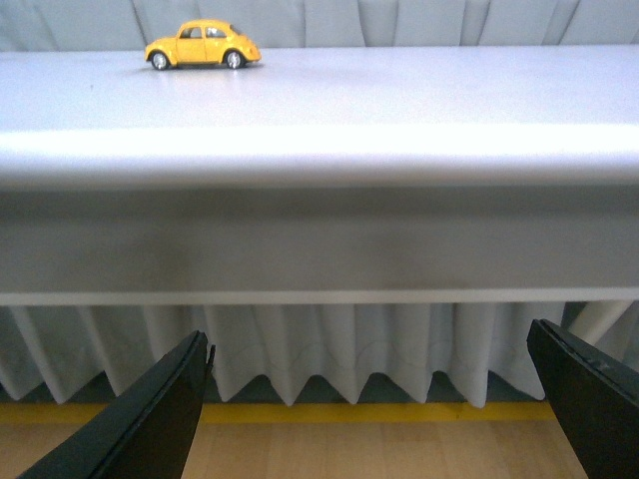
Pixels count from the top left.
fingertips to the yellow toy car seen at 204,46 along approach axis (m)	0.373
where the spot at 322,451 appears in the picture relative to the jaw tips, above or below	below
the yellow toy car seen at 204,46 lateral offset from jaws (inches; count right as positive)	-5.0
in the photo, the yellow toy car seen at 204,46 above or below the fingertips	above
